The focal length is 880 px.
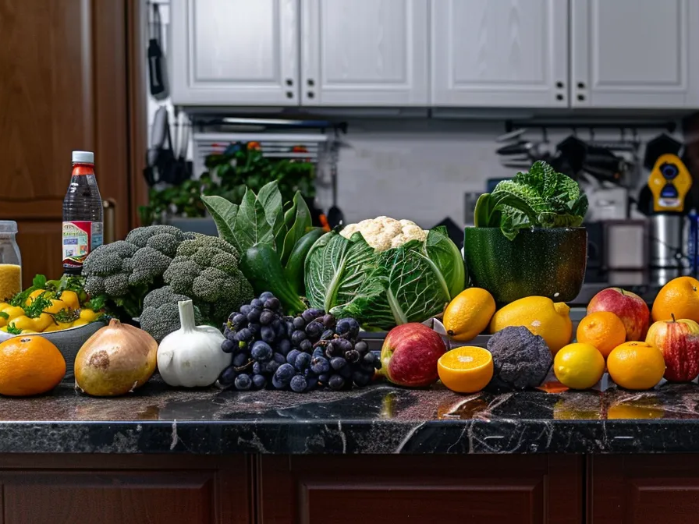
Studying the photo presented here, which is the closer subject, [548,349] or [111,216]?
[548,349]

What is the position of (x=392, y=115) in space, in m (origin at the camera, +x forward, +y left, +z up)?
(4.06, -0.20, 0.68)

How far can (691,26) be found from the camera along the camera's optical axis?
3.68 meters

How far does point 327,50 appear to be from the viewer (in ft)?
12.5

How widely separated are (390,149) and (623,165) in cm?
112

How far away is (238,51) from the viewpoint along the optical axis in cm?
383

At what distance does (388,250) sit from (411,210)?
9.06 ft

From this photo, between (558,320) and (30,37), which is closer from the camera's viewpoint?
(558,320)

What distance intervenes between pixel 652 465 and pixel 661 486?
1.2 inches

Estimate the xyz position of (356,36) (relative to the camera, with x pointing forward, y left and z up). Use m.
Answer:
(3.77, -0.04, 0.96)

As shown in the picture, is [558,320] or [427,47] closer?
[558,320]

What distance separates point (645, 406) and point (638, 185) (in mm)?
3221

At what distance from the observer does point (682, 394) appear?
1151 millimetres

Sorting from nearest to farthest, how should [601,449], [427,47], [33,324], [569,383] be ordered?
[601,449] < [569,383] < [33,324] < [427,47]

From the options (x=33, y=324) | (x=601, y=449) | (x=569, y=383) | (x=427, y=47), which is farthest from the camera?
(x=427, y=47)

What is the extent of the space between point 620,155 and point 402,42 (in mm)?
1207

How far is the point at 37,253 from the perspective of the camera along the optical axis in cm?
402

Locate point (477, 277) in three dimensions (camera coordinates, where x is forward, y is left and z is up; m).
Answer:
(1.56, -0.23, -0.03)

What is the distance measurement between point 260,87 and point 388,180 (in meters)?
0.77

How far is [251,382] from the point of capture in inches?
49.9

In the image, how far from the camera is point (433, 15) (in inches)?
147

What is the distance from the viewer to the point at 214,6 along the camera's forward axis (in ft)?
12.6

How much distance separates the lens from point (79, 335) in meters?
1.44
